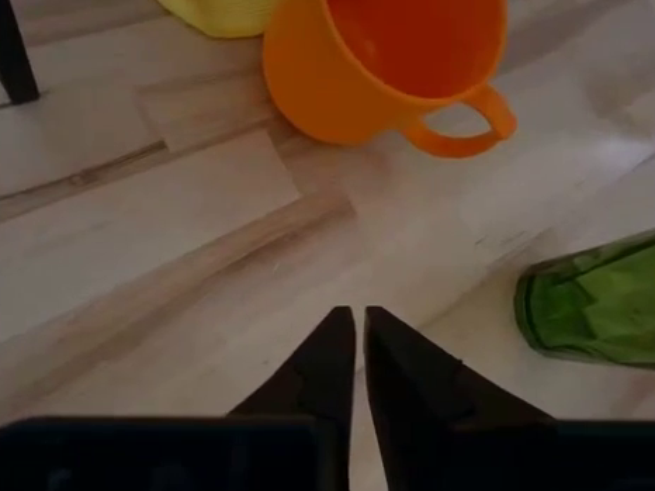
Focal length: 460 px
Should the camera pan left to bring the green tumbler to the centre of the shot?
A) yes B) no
B
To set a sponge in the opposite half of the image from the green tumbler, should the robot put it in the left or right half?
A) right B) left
B
